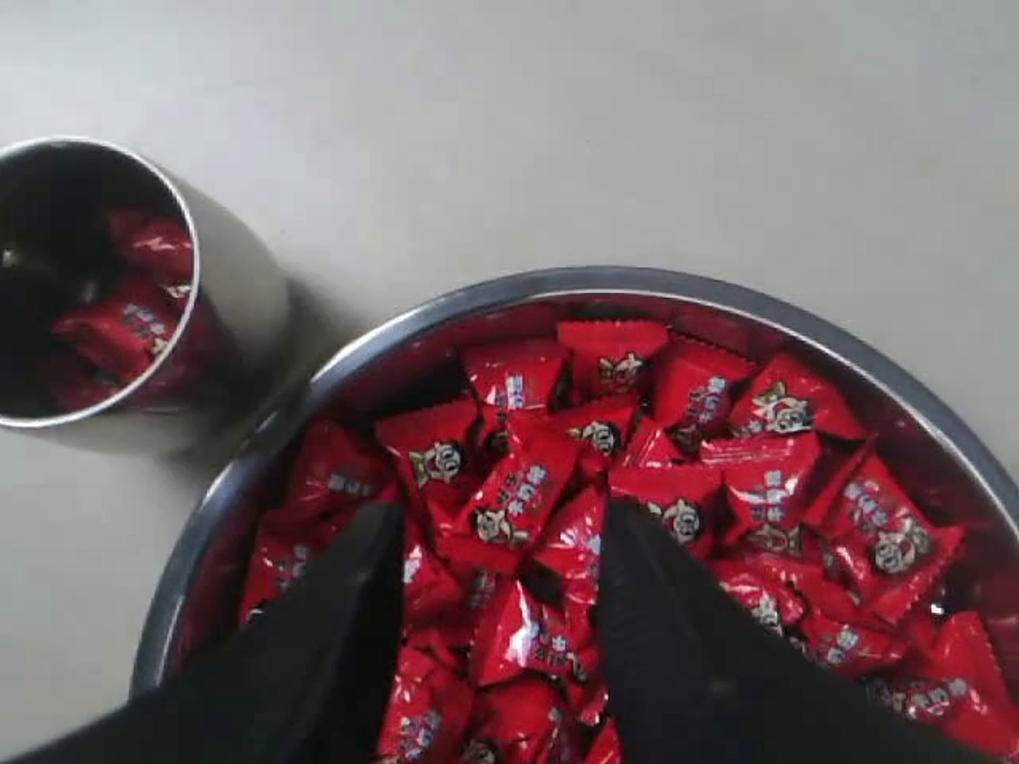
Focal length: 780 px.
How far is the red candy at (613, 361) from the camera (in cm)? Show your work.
Physical span ~ 2.1 cm
Opposite edges: (612, 322), (614, 394)
Span in pixels = sqrt((614 - 612)**2 + (394 - 322)**2) = 72 px
Distance from the camera = focal length * physical span / span in pixels = 780 * 2.1 / 72 = 22.8 cm
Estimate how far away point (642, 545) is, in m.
0.100
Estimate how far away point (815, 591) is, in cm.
20.5
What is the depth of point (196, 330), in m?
0.173
